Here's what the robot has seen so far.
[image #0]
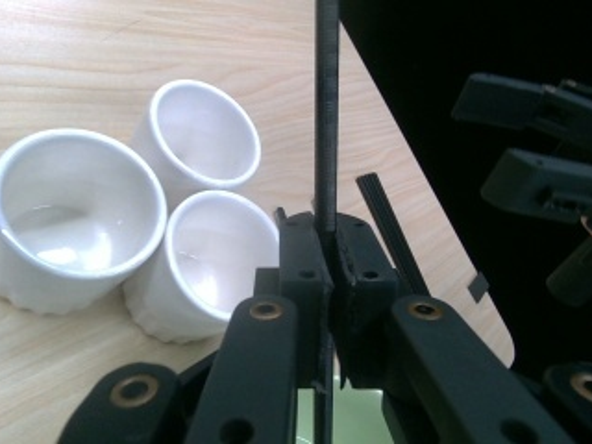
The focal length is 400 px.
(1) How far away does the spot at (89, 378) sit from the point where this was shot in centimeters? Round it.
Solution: 19
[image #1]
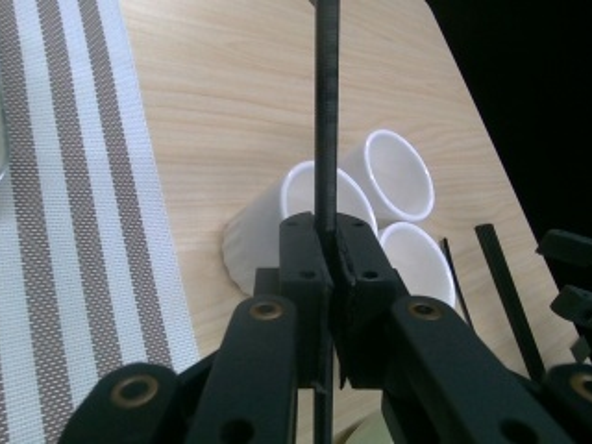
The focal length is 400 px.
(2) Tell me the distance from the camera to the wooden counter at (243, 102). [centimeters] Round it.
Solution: 29
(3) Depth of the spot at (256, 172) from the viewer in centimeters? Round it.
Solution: 27
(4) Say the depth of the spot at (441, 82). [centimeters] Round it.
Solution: 51
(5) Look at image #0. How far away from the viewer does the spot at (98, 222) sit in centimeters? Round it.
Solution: 21
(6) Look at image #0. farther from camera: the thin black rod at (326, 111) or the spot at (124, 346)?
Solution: spot at (124, 346)
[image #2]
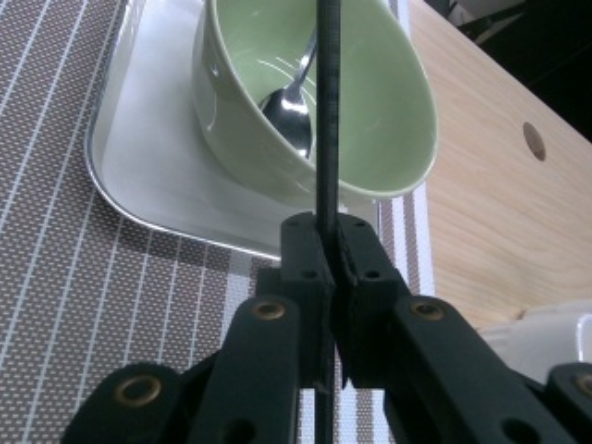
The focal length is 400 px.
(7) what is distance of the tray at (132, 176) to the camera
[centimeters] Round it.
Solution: 17
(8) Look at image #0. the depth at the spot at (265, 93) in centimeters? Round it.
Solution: 36
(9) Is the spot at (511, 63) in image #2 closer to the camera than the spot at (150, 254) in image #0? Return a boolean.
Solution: false
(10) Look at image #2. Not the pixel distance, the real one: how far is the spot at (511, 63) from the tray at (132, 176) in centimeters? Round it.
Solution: 160
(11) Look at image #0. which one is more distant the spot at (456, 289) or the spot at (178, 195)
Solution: spot at (456, 289)
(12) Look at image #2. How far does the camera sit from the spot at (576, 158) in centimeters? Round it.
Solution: 54
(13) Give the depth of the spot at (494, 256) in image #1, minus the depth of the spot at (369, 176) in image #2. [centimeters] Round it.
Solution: 22
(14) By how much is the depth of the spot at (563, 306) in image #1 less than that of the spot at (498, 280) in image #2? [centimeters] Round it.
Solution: 5
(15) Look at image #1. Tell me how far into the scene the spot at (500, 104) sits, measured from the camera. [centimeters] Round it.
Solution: 77
